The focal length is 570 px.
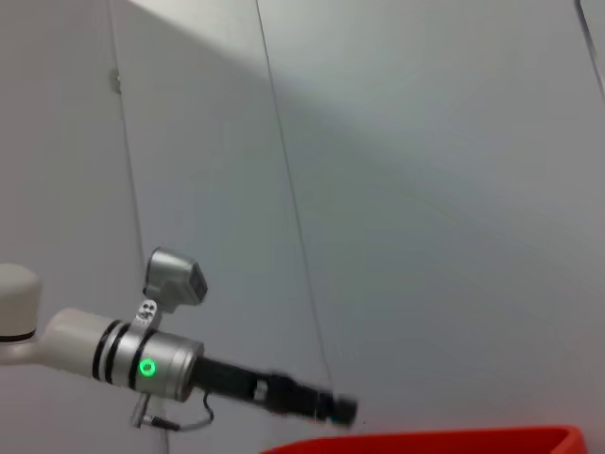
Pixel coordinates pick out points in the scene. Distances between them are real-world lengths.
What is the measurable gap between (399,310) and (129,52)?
2.676 feet

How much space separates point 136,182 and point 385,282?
1.990ft

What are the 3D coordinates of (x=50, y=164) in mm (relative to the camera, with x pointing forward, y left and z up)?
(1008, 449, 115)

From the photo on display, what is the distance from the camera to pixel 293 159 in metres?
0.839

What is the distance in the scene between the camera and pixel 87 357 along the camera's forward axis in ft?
1.693

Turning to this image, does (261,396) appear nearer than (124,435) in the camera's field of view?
Yes

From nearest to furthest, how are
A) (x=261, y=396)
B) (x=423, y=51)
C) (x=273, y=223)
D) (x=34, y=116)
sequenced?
(x=261, y=396)
(x=423, y=51)
(x=273, y=223)
(x=34, y=116)

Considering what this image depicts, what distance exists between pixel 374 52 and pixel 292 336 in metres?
0.406

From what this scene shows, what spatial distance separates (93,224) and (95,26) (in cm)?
41.8

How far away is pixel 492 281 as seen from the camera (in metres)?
0.619

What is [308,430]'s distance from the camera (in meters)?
0.786

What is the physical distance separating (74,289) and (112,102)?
387 mm

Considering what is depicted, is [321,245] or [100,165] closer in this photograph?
[321,245]

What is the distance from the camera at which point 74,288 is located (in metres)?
0.966

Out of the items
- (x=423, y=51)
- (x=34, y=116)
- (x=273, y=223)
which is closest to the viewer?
(x=423, y=51)

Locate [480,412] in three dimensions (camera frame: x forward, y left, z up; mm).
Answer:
(616, -184, -195)

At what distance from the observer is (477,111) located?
25.40 inches

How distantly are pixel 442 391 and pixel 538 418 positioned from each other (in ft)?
0.352

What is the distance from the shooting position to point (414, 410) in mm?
672

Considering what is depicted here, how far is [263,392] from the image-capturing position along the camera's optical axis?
518 mm

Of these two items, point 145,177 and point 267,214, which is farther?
point 145,177

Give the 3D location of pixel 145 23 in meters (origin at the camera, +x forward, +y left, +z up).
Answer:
(1.148, 0.324, 0.411)

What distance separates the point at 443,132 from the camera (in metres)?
0.673
